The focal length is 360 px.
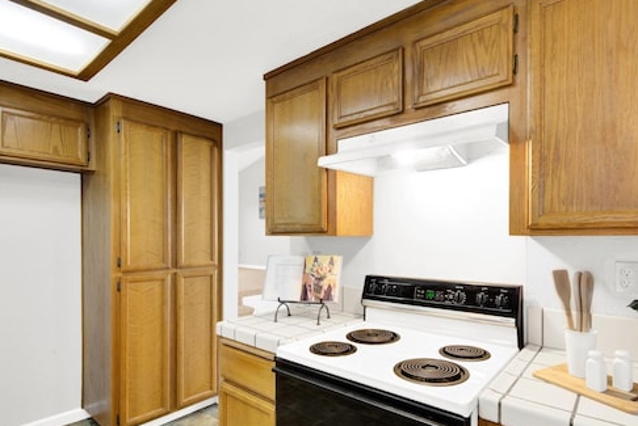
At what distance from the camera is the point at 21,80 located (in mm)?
2398

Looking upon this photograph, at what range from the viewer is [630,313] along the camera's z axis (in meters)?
1.15

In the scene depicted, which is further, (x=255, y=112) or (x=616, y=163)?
(x=255, y=112)

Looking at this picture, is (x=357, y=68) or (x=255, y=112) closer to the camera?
(x=357, y=68)

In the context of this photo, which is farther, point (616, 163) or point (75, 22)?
point (75, 22)

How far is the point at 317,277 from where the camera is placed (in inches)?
75.0

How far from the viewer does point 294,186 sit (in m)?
1.95

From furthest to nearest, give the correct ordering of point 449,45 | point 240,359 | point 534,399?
point 240,359 → point 449,45 → point 534,399

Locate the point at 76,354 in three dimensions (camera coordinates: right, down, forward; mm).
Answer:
(-1808, 1081, 2850)

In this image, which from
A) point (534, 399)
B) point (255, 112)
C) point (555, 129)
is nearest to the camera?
point (534, 399)

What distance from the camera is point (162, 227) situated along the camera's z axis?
8.91 feet

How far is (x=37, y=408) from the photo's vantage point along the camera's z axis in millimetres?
2661

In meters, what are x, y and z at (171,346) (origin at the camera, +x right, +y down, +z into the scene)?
(-1.07, 0.99, 2.71)

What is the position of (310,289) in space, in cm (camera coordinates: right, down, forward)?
(-4, 41, 190)

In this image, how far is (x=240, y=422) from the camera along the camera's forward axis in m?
1.68

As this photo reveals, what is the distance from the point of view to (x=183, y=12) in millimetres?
1601

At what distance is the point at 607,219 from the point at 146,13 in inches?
73.1

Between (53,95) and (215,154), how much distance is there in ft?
3.43

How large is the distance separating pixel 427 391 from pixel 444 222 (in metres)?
0.87

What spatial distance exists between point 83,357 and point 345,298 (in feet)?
7.16

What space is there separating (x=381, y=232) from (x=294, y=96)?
2.81 ft

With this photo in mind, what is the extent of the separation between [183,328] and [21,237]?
4.02 feet

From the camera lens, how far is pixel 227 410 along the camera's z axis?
1.76m
